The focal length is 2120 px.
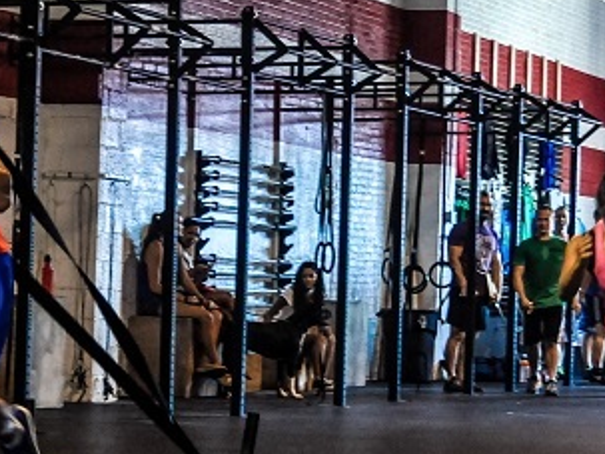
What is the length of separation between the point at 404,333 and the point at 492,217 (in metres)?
1.74

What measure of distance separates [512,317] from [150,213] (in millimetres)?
4137

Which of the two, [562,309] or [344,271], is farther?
[562,309]

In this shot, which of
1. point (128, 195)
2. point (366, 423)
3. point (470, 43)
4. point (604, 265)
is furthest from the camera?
point (470, 43)

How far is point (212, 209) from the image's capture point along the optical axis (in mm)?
19066

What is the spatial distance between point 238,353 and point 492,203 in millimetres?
10664

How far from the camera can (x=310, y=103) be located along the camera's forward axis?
21.6 meters

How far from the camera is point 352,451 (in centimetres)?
1220

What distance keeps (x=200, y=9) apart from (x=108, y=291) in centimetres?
299

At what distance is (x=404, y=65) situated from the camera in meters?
17.1

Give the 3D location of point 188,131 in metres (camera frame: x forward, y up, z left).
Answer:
(19.11, 0.86, 1.02)

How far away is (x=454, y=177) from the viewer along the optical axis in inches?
970

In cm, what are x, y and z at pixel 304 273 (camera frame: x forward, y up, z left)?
(1859, -40, -2)

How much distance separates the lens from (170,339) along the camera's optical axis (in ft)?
46.8

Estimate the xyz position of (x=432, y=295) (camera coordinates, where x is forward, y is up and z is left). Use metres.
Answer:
(24.27, -0.78, -1.48)

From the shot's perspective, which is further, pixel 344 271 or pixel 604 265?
pixel 344 271

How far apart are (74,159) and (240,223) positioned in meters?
2.27

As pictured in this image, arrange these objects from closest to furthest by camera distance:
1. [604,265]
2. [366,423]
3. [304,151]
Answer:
[604,265], [366,423], [304,151]

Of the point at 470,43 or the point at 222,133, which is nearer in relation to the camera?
the point at 222,133

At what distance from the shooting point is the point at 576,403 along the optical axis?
18677 millimetres

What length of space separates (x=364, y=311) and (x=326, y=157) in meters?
5.09

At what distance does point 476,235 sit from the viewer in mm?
19347

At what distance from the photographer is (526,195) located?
26732mm
